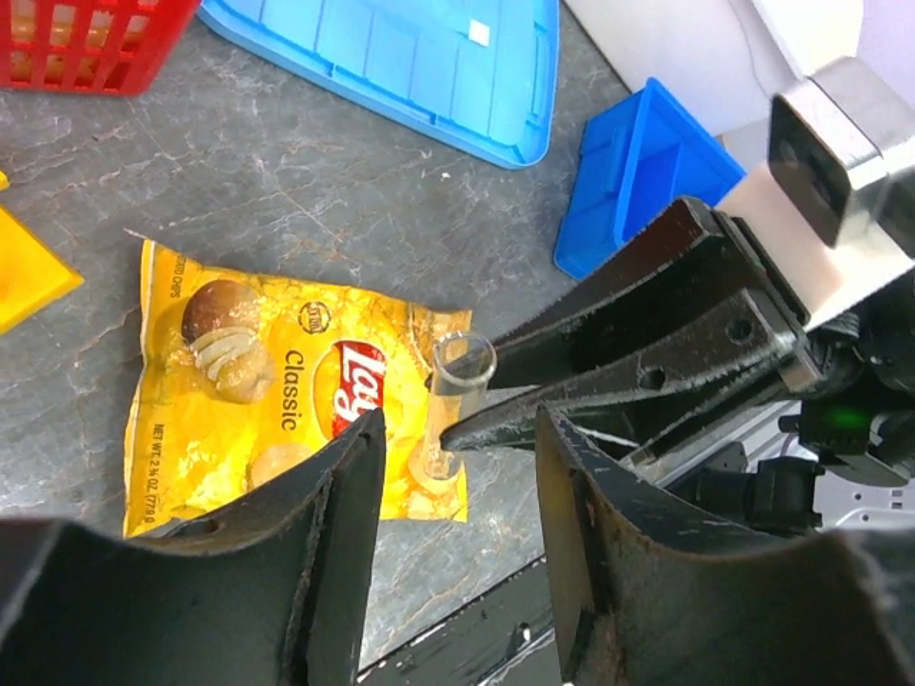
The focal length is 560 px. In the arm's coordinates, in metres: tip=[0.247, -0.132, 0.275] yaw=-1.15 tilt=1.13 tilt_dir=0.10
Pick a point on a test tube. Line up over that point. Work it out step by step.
Test tube: pixel (465, 356)
Going straight down, the gripper lands at: (244, 430)
Gap right in the image ~ 0.026 m
Gap up in the image ~ 0.023 m
Image right, in the arm's axes = (cos(yaw), sin(yaw)) = (cos(-1.15), sin(-1.15)) = (0.408, -0.913)
Image up, in the arm's axes = (-sin(yaw), cos(yaw)) = (0.913, 0.408)
Move = gap right * image right + gap up * image up = 0.026 * (0.408, -0.913) + 0.023 * (0.913, 0.408) = (0.032, -0.014) m
Goal = tip + move = (0.247, -0.132) + (0.032, -0.014) = (0.279, -0.146) m
Length of the move = sqrt(0.032**2 + (-0.014)**2) = 0.035 m
Already lined up (within 0.02 m)? 0.035 >= 0.02, so no
